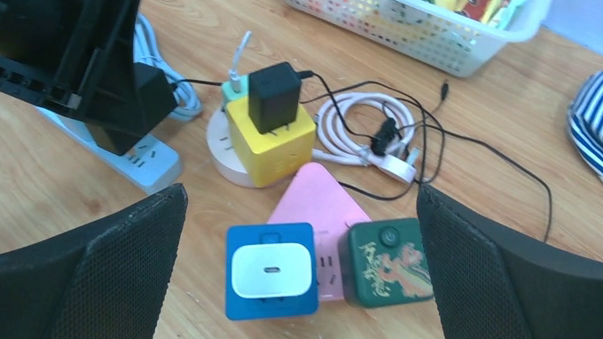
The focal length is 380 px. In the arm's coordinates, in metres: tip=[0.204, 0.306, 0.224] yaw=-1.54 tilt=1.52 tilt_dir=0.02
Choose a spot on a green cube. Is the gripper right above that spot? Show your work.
Green cube: pixel (383, 259)
Spot straight below the gripper: (295, 263)
Gap right in the picture: about 0.060 m
Gap up in the picture: about 0.019 m
Picture right, in the arm's axes = (cos(yaw), sin(yaw)) = (cos(-1.54), sin(-1.54)) = (0.031, -1.000)
Picture up, in the arm's axes = (-sin(yaw), cos(yaw)) = (1.000, 0.031)
Move = gap right * picture right + gap up * picture up = 0.060 * (0.031, -1.000) + 0.019 * (1.000, 0.031) = (0.021, -0.059) m
New position = tip + move = (0.204, 0.306) + (0.021, -0.059) = (0.225, 0.247) m
Length of the move = sqrt(0.021^2 + (-0.059)^2) = 0.063 m
Lined up (within 0.02 m)? 0.063 >= 0.02, so no
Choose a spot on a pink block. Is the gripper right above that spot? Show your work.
Pink block: pixel (317, 203)
Spot straight below the gripper: (295, 263)
Gap right in the picture: about 0.019 m
Gap up in the picture: about 0.084 m
Picture right, in the arm's axes = (cos(yaw), sin(yaw)) = (cos(-1.54), sin(-1.54)) = (0.031, -1.000)
Picture up, in the arm's axes = (-sin(yaw), cos(yaw)) = (1.000, 0.031)
Move = gap right * picture right + gap up * picture up = 0.019 * (0.031, -1.000) + 0.084 * (1.000, 0.031) = (0.085, -0.016) m
New position = tip + move = (0.204, 0.306) + (0.085, -0.016) = (0.289, 0.290) m
Length of the move = sqrt(0.085^2 + (-0.016)^2) = 0.086 m
Lined up (within 0.02 m)? 0.086 >= 0.02, so no
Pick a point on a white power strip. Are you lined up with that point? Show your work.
White power strip: pixel (151, 166)
Spot straight below the gripper: (295, 263)
Gap right in the picture: about -0.136 m
Gap up in the picture: about 0.124 m
Picture right, in the arm's axes = (cos(yaw), sin(yaw)) = (cos(-1.54), sin(-1.54)) = (0.031, -1.000)
Picture up, in the arm's axes = (-sin(yaw), cos(yaw)) = (1.000, 0.031)
Move = gap right * picture right + gap up * picture up = -0.136 * (0.031, -1.000) + 0.124 * (1.000, 0.031) = (0.120, 0.140) m
New position = tip + move = (0.204, 0.306) + (0.120, 0.140) = (0.324, 0.446) m
Length of the move = sqrt(0.120^2 + 0.140^2) = 0.184 m
Lined up (within 0.02 m)? 0.184 >= 0.02, so no
